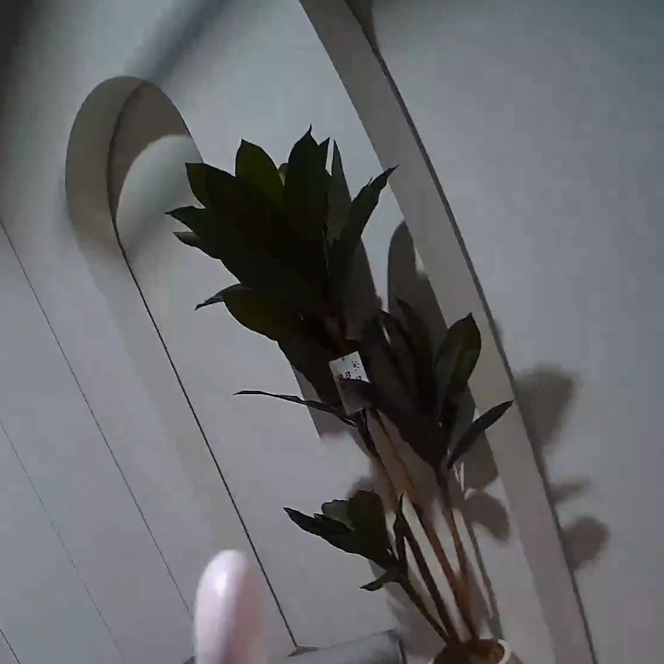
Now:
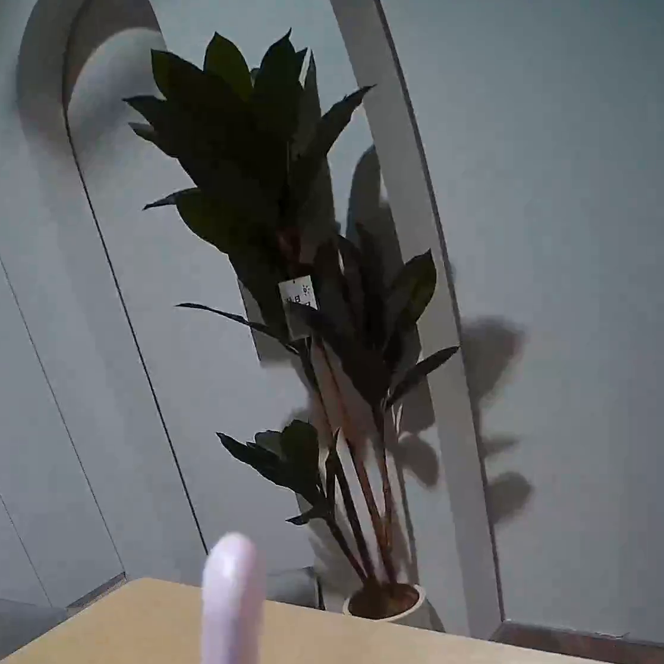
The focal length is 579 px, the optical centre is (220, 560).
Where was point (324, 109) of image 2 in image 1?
[353, 193]
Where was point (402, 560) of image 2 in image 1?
[483, 616]
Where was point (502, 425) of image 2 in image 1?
[568, 470]
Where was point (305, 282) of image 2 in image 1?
[354, 358]
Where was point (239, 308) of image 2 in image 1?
[294, 390]
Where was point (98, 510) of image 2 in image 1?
[176, 589]
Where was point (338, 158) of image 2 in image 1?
[372, 238]
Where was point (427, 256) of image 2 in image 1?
[469, 319]
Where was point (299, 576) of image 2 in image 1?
[380, 641]
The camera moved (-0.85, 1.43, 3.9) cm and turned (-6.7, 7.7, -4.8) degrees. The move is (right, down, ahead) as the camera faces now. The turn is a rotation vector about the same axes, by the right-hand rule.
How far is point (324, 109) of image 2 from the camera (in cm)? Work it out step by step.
Same point in image 1: (353, 193)
Lens distortion: too large to triangulate
Depth by eye ≈ 112.8 cm
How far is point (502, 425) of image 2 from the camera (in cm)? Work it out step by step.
Same point in image 1: (568, 470)
Lens distortion: too large to triangulate
Depth by eye ≈ 139.4 cm
